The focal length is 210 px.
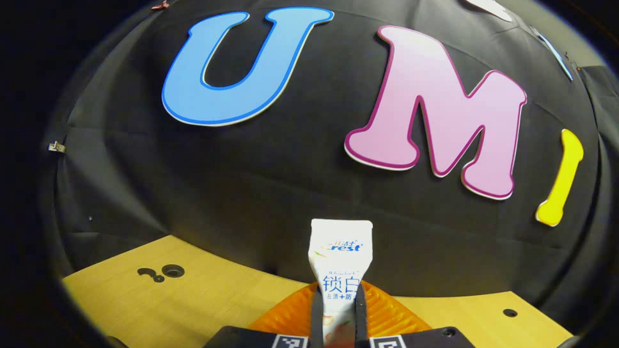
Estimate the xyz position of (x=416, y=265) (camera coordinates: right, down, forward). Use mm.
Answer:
(200, 198, 315)

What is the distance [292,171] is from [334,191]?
0.074m

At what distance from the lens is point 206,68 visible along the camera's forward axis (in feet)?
0.978

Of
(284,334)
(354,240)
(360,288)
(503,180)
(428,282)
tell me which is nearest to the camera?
(284,334)

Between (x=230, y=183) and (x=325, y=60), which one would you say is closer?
(x=325, y=60)

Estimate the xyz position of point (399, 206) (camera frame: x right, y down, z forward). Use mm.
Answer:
(143, 59, 300)

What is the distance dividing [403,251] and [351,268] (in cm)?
25.6

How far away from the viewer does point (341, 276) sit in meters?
0.114

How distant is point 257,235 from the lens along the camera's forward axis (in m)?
0.366

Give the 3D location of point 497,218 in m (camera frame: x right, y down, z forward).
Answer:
(0.365, 0.090, 0.264)

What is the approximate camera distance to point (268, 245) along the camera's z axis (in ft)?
1.208

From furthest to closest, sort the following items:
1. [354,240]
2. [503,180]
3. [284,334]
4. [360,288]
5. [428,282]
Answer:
[428,282]
[503,180]
[354,240]
[360,288]
[284,334]

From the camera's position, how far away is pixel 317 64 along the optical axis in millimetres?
281

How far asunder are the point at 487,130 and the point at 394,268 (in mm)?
342

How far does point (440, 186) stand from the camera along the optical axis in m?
0.280

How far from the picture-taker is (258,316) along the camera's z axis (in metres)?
0.266

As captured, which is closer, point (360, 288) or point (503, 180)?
point (360, 288)

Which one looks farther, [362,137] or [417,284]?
[417,284]

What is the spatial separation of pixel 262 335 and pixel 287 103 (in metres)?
0.309

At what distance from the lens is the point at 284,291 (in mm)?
360

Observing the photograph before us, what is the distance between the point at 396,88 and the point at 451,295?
20.76 inches

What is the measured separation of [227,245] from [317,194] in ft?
0.822

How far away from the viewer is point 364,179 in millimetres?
301
